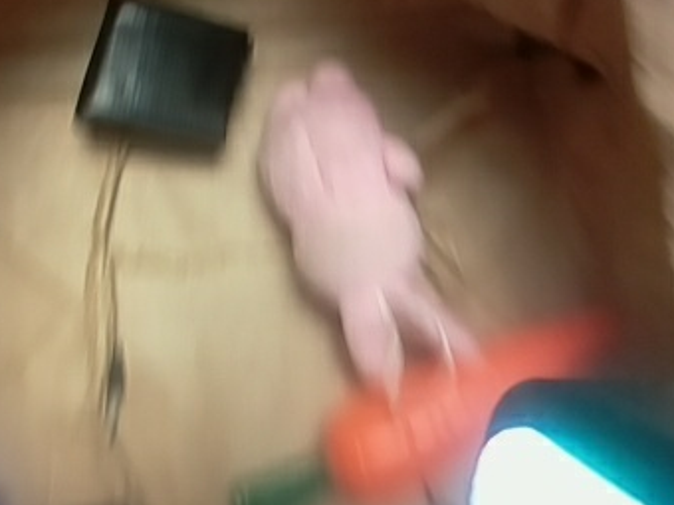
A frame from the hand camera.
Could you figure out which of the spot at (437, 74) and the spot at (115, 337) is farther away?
spot at (437, 74)

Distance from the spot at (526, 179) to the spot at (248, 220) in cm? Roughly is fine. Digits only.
10

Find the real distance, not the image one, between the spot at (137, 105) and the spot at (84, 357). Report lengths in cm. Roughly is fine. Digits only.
8

